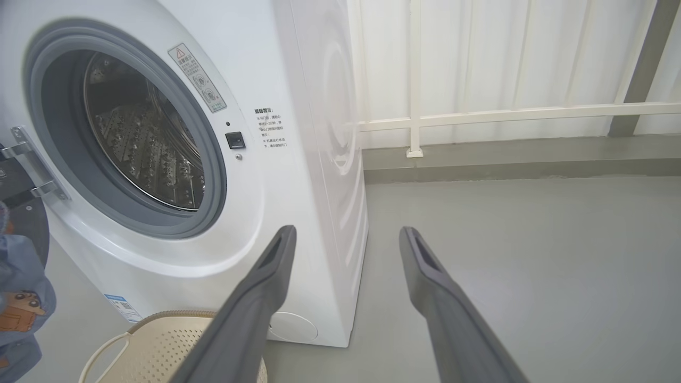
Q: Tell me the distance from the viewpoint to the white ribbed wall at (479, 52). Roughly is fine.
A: It's roughly 1.02 meters from the lens.
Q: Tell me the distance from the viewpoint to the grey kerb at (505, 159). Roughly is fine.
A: It's roughly 1.07 meters from the lens.
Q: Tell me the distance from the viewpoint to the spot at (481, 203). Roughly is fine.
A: It's roughly 0.95 meters from the lens.
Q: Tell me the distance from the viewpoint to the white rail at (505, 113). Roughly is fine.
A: It's roughly 1.08 meters from the lens.
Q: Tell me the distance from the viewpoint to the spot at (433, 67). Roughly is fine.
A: It's roughly 1.08 meters from the lens.
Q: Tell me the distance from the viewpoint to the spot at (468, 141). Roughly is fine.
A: It's roughly 1.28 meters from the lens.
